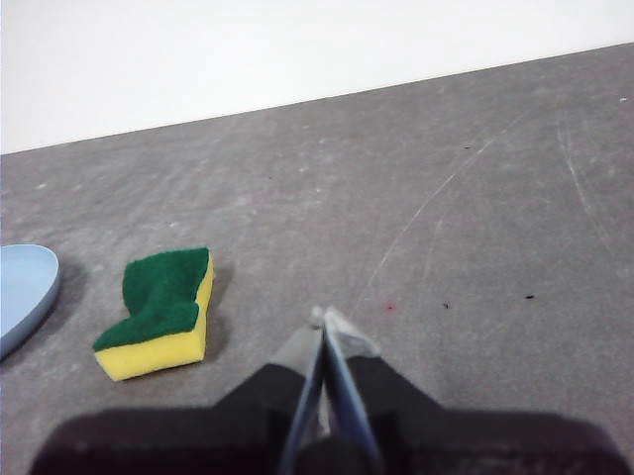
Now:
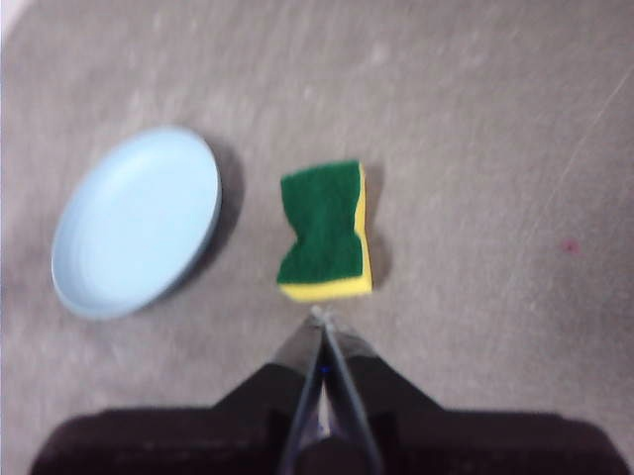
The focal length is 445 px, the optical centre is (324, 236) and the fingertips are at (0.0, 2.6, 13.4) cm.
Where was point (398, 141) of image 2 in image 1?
[249, 250]
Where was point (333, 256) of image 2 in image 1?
[165, 313]
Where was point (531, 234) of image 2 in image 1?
[358, 301]
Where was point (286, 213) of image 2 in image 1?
[124, 293]
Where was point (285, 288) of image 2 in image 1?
[102, 355]
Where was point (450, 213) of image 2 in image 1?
[289, 294]
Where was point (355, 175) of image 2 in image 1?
[203, 257]
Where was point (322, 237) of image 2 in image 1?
[157, 301]
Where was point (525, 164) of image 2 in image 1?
[353, 258]
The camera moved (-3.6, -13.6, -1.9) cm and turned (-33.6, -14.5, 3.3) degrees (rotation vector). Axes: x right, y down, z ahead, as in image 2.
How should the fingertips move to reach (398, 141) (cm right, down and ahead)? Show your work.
Same point in image 1: (249, 250)
Lens distortion: small
Corrected for the turn = (249, 250) rotated by (33.6, 14.5, -3.3) degrees = (355, -38)
Shift in y = -38 - 141 = -179 px
Pixels from centre = -38 - 236 = -274 px
Depth = (focal length * move down - pixels from centre * move ahead) / shift = (445 * (-13.6) - (-274) * (-1.9)) / (-179) = (-6052 - 520.6) / (-179) = -6572.6 / (-179) = 36.7 cm
Right of the camera = (x - centre x) * depth / focal length = (398 - 324) * 36.7 / 445 = 6.1 cm
Down from the camera = (y - centre y) * depth / focal length = (141 - 236) * 36.7 / 445 = -7.8 cm
From the fingertips = (right, down, depth) - fingertips = (6.1, -7.8, 36.7) - (0.0, 2.6, 13.4) = (6.1, -10.4, 23.3) cm
Would closing now pinch that exact spot? no
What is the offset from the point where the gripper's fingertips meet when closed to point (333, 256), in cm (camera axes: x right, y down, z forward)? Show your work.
Same point in image 1: (165, 313)
Lens distortion: small
Corrected for the turn = (165, 313) rotated by (33.6, 14.5, -3.3) degrees = (277, 48)
Shift in y = 48 - 256 = -208 px
Pixels from centre = 48 - 236 = -188 px
Depth = (focal length * move down - pixels from centre * move ahead) / shift = (445 * (-13.6) - (-188) * (-1.9)) / (-208) = (-6052 - 357.2) / (-208) = -6409.2 / (-208) = 30.8 cm
Right of the camera = (x - centre x) * depth / focal length = (333 - 324) * 30.8 / 445 = 0.6 cm
Down from the camera = (y - centre y) * depth / focal length = (256 - 236) * 30.8 / 445 = 1.4 cm
From the fingertips = (right, down, depth) - fingertips = (0.6, 1.4, 30.8) - (0.0, 2.6, 13.4) = (0.6, -1.2, 17.4) cm
Would closing now pinch that exact spot? no
